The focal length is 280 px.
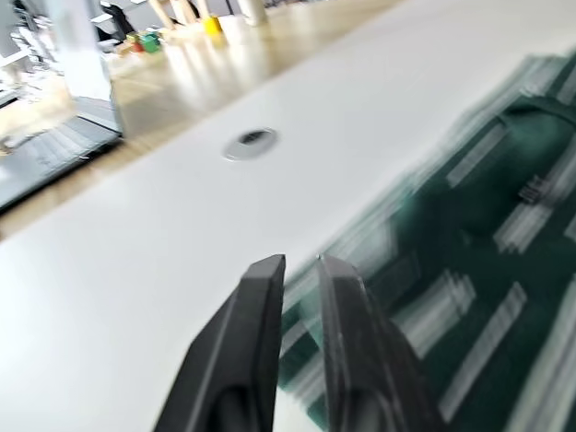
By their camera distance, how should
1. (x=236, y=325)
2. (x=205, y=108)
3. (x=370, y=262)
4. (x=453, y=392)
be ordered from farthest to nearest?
(x=205, y=108)
(x=370, y=262)
(x=453, y=392)
(x=236, y=325)

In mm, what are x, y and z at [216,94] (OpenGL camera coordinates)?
(-111, 187, -448)

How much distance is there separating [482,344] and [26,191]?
0.479m

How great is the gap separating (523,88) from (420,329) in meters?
0.224

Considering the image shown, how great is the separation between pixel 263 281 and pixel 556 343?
12.3cm

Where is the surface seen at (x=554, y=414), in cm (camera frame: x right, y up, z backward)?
(9.5, -7.0, -9.1)

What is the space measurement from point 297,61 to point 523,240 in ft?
1.387

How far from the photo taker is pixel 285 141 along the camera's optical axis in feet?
0.938

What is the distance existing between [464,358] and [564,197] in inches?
4.34

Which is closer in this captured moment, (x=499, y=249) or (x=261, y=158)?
(x=499, y=249)

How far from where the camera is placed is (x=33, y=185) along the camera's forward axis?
0.356 m

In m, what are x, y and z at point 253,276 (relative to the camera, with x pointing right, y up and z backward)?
(-0.010, -0.017, -0.078)

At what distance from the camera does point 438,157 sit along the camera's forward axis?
0.649 ft

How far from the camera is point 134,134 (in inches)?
16.22

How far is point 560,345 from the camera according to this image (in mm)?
105

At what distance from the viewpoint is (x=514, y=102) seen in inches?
8.48

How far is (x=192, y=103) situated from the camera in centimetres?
44.4

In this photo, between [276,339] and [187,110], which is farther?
[187,110]

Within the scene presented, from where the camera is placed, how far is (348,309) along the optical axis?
0.213 feet

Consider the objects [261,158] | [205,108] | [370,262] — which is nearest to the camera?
[370,262]

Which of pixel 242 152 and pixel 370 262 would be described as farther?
pixel 242 152

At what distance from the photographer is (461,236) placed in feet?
0.488
